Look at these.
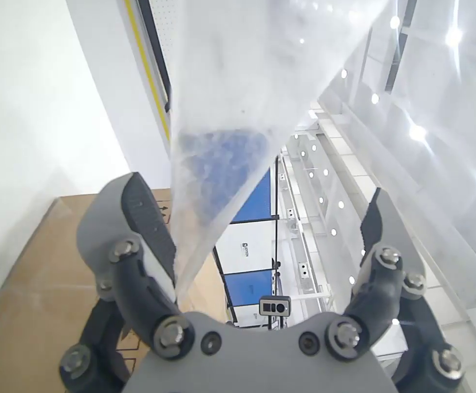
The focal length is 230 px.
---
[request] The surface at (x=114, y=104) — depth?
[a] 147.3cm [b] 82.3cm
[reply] a
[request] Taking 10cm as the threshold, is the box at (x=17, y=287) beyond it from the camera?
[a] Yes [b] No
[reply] a
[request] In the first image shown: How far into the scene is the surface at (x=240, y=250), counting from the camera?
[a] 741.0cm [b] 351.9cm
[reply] b
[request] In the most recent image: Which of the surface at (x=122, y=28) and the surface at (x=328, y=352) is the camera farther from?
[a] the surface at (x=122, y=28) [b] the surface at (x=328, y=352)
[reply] a
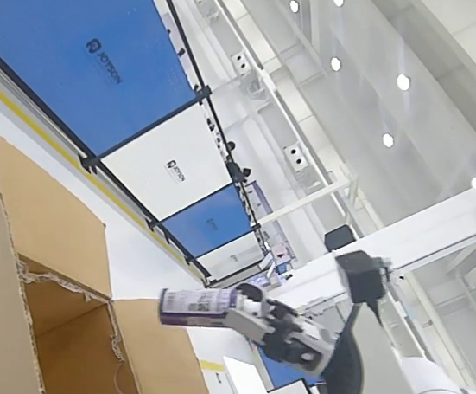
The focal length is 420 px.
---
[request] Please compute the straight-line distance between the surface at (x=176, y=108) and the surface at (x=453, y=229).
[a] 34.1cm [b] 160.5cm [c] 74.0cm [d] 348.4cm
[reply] d
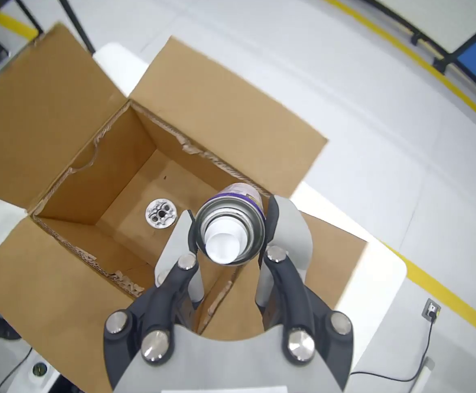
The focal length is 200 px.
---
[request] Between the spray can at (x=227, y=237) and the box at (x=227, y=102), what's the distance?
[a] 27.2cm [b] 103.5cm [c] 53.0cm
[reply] a
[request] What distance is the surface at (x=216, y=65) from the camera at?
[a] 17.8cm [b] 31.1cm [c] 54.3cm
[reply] b
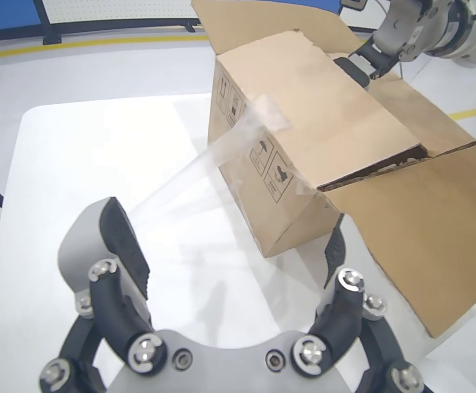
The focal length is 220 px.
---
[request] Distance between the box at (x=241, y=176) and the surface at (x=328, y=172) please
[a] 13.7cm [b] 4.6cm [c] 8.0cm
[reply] a
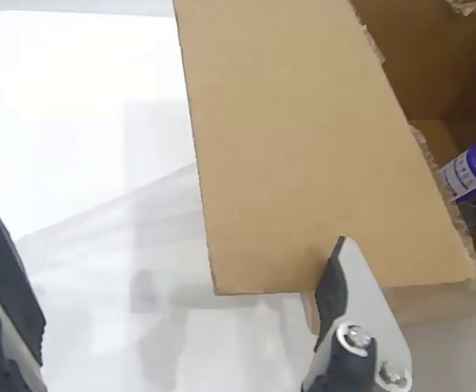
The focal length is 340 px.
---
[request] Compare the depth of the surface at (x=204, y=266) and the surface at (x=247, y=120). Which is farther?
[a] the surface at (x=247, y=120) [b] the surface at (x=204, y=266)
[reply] b
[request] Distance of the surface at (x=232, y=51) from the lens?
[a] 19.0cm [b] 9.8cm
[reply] a
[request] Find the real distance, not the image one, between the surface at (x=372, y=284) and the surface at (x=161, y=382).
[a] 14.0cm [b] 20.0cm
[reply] b
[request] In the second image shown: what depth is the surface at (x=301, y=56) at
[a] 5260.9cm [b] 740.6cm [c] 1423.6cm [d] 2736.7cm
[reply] b
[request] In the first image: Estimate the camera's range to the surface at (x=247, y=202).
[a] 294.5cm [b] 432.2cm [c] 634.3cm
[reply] a
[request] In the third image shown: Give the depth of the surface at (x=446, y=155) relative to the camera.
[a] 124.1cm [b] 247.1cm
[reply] a
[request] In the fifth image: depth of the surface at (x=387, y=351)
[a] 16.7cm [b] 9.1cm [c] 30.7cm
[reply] b
